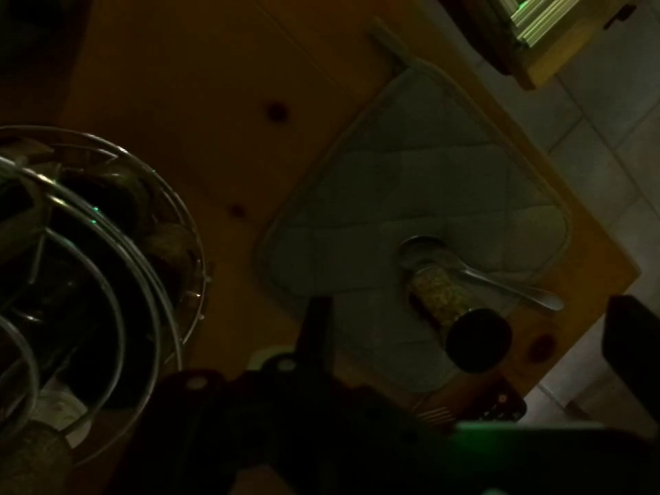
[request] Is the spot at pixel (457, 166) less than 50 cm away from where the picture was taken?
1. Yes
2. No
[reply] 1. Yes
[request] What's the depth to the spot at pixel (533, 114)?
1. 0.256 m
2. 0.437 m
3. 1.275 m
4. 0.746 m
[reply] 3. 1.275 m
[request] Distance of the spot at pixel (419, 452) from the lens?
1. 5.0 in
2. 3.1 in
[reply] 2. 3.1 in
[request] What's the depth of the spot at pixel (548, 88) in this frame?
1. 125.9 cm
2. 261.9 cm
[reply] 1. 125.9 cm
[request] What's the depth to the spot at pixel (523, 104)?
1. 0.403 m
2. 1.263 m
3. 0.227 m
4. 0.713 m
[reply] 2. 1.263 m
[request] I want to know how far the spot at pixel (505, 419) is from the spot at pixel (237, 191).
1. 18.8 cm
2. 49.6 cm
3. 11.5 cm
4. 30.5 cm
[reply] 4. 30.5 cm
